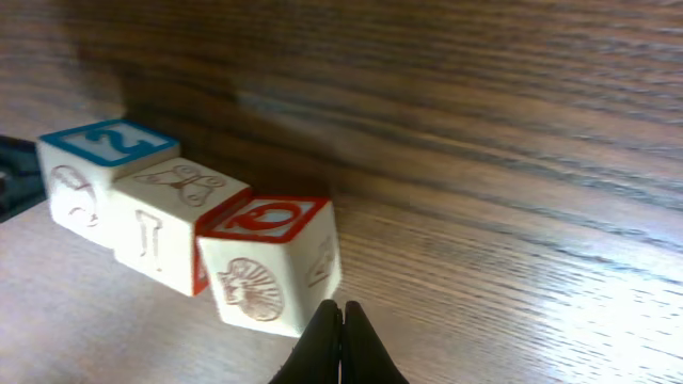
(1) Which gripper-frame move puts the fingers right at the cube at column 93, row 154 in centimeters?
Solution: 7.5 cm left, 3.8 cm up, 2.8 cm forward
